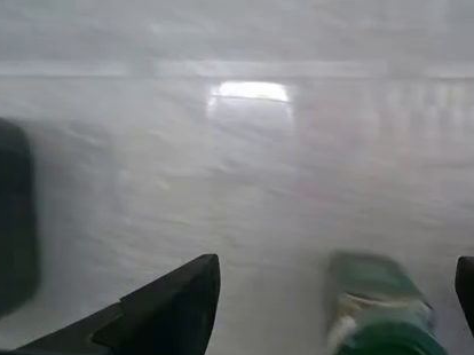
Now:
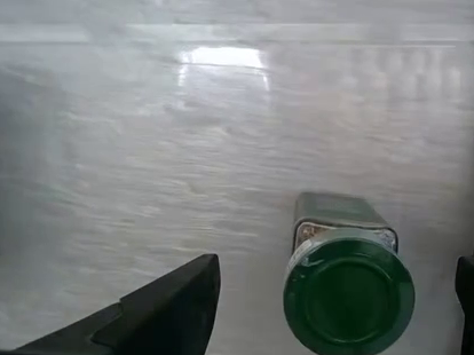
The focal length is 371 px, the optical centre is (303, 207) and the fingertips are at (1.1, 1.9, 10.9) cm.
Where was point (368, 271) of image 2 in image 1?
[408, 353]
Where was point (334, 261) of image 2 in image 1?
[377, 343]
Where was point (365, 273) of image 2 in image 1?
[405, 354]
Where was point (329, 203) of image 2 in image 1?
[364, 270]
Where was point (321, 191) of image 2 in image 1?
[352, 251]
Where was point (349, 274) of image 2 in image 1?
out of view
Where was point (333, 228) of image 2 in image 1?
[374, 306]
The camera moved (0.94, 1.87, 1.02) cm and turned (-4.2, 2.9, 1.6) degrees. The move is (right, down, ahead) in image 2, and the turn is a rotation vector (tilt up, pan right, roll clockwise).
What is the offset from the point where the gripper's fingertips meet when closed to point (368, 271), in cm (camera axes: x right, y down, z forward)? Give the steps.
Same point in image 1: (408, 353)
Lens distortion: small
Corrected for the turn = (408, 353) rotated by (4.2, -2.9, -1.6) degrees = (389, 318)
Shift in y = 318 − 271 = 47 px
Pixels from centre = 318 − 207 = 111 px
Depth = (focal length × move down − pixels from centre × move ahead) / shift = (371 × 1.87 − 111 × 1.02) / 47 = (693.77 − 113.22) / 47 = 580.55 / 47 = 12.4 cm
Right of the camera = (x − centre x) × depth / focal length = (368 − 303) × 12.4 / 371 = 2.2 cm
Down from the camera = (y − centre y) × depth / focal length = (271 − 207) × 12.4 / 371 = 2.1 cm
Offset = (right, down, depth) − fingertips = (2.2, 2.1, 12.4) − (1.1, 1.9, 10.9) = (1.1, 0.2, 1.5) cm
Between the fingers? maybe
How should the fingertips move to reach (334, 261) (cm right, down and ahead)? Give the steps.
Same point in image 1: (377, 343)
Lens distortion: small
Corrected for the turn = (377, 343) rotated by (4.2, -2.9, -1.6) degrees = (359, 310)
Shift in y = 310 − 261 = 49 px
Pixels from centre = 310 − 207 = 103 px
Depth = (focal length × move down − pixels from centre × move ahead) / shift = (371 × 1.87 − 103 × 1.02) / 49 = (693.77 − 105.06) / 49 = 588.71 / 49 = 12.0 cm
Right of the camera = (x − centre x) × depth / focal length = (334 − 303) × 12.0 / 371 = 1.0 cm
Down from the camera = (y − centre y) × depth / focal length = (261 − 207) × 12.0 / 371 = 1.7 cm
Offset = (right, down, depth) − fingertips = (1.0, 1.7, 12.0) − (1.1, 1.9, 10.9) = (-0.1, -0.2, 1.1) cm
Between the fingers? maybe
